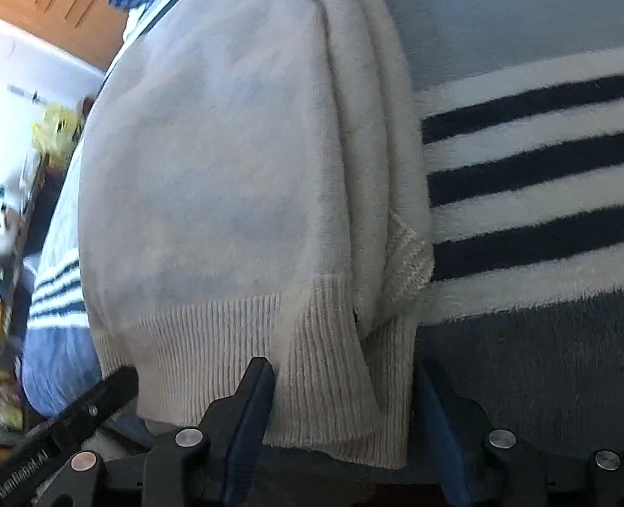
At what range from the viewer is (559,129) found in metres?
0.09

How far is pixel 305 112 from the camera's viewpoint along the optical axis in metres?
0.11

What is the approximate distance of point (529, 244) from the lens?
0.300 ft

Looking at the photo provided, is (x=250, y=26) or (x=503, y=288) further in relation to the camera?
(x=250, y=26)

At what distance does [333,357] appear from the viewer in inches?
3.90

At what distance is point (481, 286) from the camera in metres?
0.10

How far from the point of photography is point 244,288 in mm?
126

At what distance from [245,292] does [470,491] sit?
0.307ft

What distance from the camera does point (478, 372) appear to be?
0.09 meters

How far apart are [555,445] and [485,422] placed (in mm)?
31

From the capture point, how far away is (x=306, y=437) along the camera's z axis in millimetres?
101

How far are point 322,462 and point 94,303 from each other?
0.15 m

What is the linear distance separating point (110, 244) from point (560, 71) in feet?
0.71

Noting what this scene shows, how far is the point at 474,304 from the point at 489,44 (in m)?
0.10

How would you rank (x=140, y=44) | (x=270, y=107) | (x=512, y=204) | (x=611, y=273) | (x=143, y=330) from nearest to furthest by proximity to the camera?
(x=611, y=273) → (x=512, y=204) → (x=270, y=107) → (x=143, y=330) → (x=140, y=44)

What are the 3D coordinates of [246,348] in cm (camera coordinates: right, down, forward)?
(-2.3, 3.2, 12.4)

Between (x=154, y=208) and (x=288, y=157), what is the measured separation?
0.08 meters

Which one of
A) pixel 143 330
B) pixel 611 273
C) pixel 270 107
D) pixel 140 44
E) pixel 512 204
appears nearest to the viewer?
pixel 611 273

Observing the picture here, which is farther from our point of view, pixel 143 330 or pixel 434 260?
pixel 143 330

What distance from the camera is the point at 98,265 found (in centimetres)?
18.1

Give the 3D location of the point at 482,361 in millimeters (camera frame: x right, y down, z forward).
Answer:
(48, 30, 93)

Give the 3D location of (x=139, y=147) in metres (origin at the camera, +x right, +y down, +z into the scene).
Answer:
(-0.094, -0.058, 0.179)

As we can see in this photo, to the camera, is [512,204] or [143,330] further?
[143,330]
